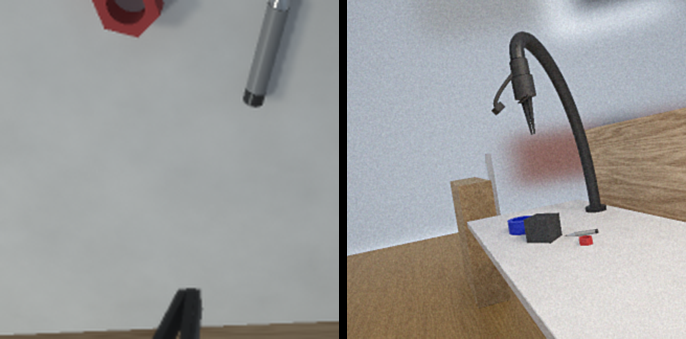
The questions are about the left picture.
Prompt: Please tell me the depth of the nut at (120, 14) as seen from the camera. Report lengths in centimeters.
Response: Close to 45.8cm.

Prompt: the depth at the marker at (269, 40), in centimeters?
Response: Depth: 44.7cm.

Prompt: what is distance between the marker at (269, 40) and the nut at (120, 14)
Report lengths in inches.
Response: roughly 3.9in

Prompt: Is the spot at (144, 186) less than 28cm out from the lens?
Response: No

